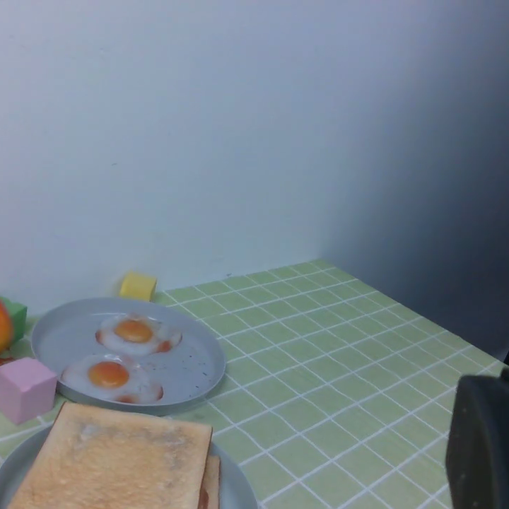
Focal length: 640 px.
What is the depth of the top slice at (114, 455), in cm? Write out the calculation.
Real size ≈ 11.8 cm
Opposite edges: (37, 455), (206, 455)
Size in the image = 206 − 37 = 169 px
Depth = focal length × real size ÷ size in the image = 640 × 11.8 ÷ 169 = 44.7 cm
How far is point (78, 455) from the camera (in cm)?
45.6
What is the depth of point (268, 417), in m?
0.651
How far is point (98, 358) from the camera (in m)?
0.650
